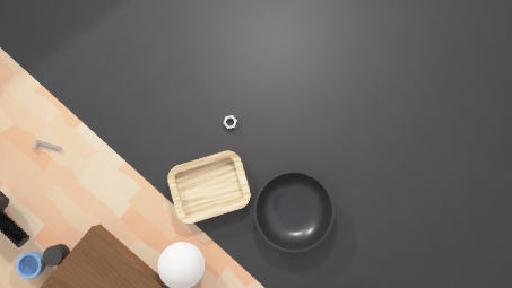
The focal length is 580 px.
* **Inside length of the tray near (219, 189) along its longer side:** 7.8 cm
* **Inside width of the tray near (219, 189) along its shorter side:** 5.8 cm
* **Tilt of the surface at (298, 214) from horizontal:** 0 deg
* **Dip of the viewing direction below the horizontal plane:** 86 deg
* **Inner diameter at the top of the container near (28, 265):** 2.5 cm
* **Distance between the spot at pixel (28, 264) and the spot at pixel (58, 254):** 5.6 cm
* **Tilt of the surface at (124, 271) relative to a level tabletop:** 0 deg
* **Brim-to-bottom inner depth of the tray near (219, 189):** 1.2 cm
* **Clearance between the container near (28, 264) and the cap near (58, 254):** 0.8 cm
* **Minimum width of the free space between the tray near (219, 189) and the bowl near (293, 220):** 0.9 cm
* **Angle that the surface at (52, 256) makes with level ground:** 1 deg
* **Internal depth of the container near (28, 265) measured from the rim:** 1.5 cm
